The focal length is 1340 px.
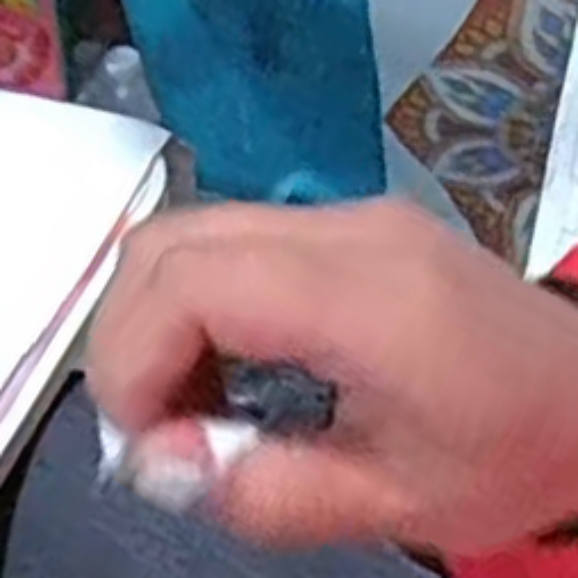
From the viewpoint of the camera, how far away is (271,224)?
0.265 meters

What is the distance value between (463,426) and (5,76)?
861 millimetres

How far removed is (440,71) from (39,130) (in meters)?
0.344

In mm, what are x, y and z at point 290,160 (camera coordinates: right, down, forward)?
(1, -93, 960)

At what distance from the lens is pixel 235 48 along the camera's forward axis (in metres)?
0.894

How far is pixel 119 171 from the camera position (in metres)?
0.595

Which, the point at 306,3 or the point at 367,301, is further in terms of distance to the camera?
the point at 306,3

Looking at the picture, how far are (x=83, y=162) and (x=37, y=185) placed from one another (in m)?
0.023

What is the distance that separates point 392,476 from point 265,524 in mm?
27

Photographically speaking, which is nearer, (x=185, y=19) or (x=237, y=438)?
(x=237, y=438)

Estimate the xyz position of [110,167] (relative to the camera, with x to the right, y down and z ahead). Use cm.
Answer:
(-8.0, -5.4, 59.6)

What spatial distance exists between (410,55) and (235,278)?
2.142 ft

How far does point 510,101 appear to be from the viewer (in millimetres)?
879

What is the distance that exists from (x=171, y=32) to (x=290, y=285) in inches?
26.06

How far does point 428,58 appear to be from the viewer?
0.877m

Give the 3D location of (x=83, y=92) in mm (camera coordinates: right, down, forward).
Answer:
(-177, -169, 1139)

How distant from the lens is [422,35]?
860mm

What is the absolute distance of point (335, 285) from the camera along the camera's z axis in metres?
0.255

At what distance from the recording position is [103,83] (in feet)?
3.719

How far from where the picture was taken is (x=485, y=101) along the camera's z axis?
0.885m

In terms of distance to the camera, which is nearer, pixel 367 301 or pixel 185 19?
pixel 367 301
